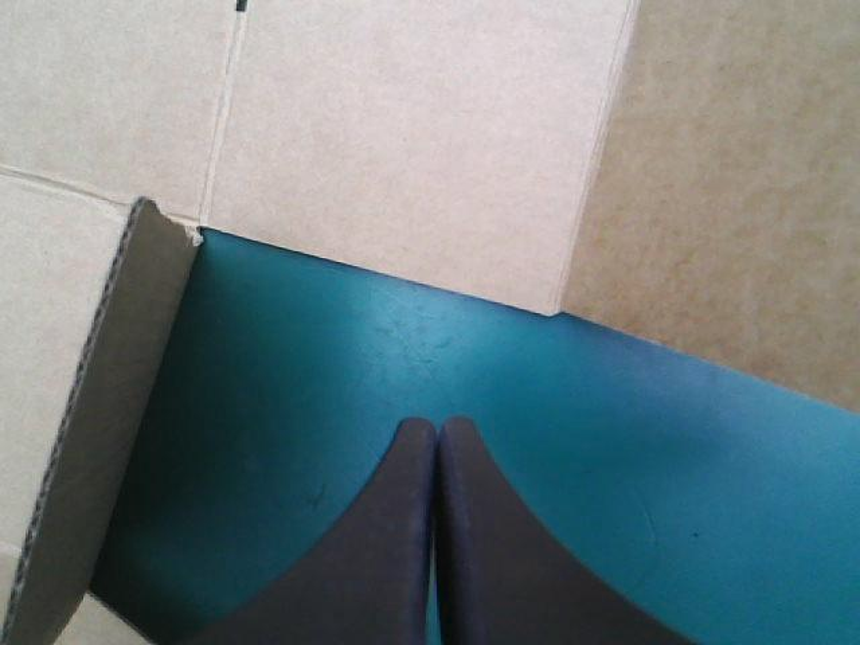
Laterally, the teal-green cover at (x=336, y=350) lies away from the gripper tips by 1.0 inches left.
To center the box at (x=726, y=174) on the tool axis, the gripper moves 2.2 inches right and 1.9 inches up.
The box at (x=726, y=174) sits 3.1 inches from the gripper's fingertips.
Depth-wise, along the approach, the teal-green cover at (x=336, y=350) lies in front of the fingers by 2.4 inches.
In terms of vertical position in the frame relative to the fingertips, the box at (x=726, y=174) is further up.
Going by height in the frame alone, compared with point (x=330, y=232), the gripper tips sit lower.
